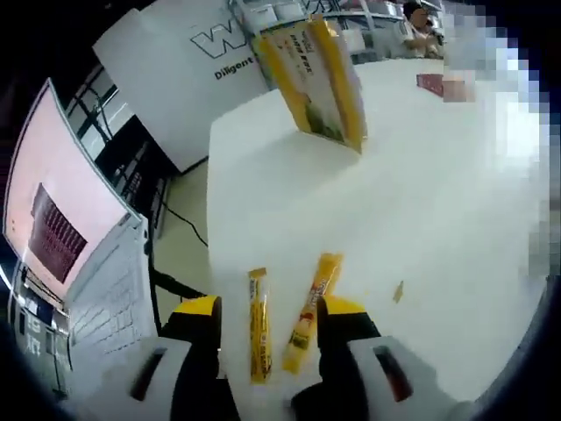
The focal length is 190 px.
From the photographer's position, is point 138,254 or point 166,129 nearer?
point 138,254

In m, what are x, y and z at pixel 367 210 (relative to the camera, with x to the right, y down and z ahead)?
(0.131, -0.002, 0.243)

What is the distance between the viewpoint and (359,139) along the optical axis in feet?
0.99

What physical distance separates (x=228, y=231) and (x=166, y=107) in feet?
7.95

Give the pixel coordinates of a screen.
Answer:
(53, 237)

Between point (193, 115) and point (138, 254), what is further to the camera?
point (193, 115)

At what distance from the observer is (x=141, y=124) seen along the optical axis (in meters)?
1.89

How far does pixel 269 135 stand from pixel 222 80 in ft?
6.91

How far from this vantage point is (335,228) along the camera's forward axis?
9.74 inches

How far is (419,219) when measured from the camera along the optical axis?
201 mm

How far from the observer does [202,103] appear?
6.479 ft

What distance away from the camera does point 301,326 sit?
18.1cm

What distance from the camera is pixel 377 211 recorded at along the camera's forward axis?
0.24m

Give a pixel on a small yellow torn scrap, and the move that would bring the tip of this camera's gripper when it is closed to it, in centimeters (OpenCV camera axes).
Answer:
[399, 291], offset (14.5, 4.1, 4.2)

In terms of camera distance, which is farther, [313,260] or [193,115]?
[193,115]

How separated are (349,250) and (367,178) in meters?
0.13

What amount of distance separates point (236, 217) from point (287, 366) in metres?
0.25

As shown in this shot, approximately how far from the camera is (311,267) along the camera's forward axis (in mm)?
226

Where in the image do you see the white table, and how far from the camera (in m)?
[421,193], 0.219 m

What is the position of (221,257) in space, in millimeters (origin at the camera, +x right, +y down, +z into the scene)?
(-88, 72, 285)

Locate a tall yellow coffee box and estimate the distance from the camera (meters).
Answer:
(312,81), 0.253 meters
